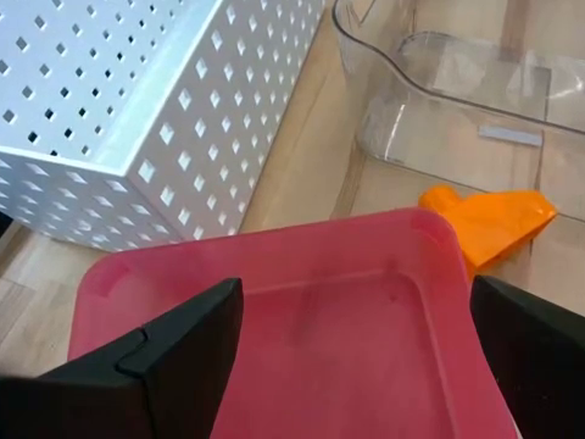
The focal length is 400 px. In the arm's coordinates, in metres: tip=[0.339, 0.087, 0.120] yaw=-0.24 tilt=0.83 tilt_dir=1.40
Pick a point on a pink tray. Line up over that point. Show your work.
Pink tray: at (360, 366)
Spot straight below the gripper: (361, 363)
Offset right in the image ≈ -0.001 m
Offset up in the image ≈ -0.001 m
Image right, in the arm's axes = (cos(yaw), sin(yaw)) = (cos(-0.24), sin(-0.24)) = (0.971, -0.238)
Image up, in the arm's axes = (-sin(yaw), cos(yaw)) = (0.238, 0.971)
Move = offset right × image right + offset up × image up = -0.001 × (0.971, -0.238) + (-0.001) × (0.238, 0.971) = (-0.001, -0.001) m
Target = tip + move = (0.339, 0.087) + (-0.001, -0.001) = (0.338, 0.086) m
Distance to move = √((-0.001)² + (-0.001)²) = 0.001 m
Lined up before moving (within 0.02 m)? 0.001 < 0.02, so yes
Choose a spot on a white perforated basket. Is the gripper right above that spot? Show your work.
White perforated basket: at (107, 101)
Spot straight below the gripper: (361, 363)
Offset right in the image ≈ -0.193 m
Offset up in the image ≈ 0.200 m
Image right, in the arm's axes = (cos(yaw), sin(yaw)) = (cos(-0.24), sin(-0.24)) = (0.971, -0.238)
Image up, in the arm's axes = (-sin(yaw), cos(yaw)) = (0.238, 0.971)
Move = offset right × image right + offset up × image up = -0.193 × (0.971, -0.238) + 0.200 × (0.238, 0.971) = (-0.140, 0.240) m
Target = tip + move = (0.339, 0.087) + (-0.140, 0.240) = (0.199, 0.327) m
Distance to move = √((-0.140)² + 0.240²) = 0.278 m
Lined up (within 0.02 m)? 0.278 ≥ 0.02, so no
